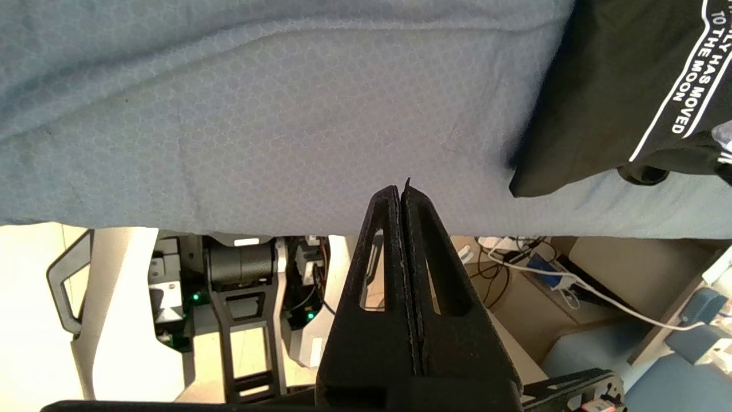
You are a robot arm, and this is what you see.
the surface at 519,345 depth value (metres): 1.248
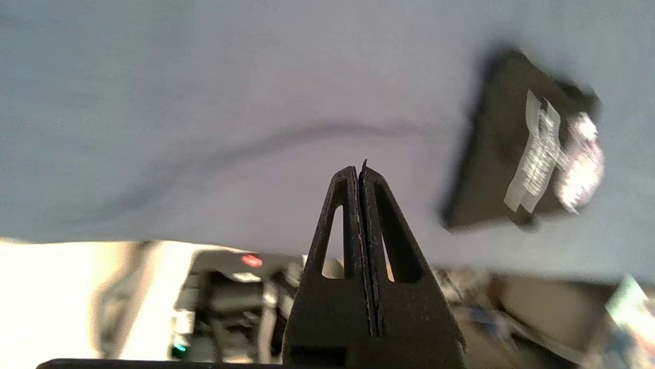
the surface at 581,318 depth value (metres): 1.164
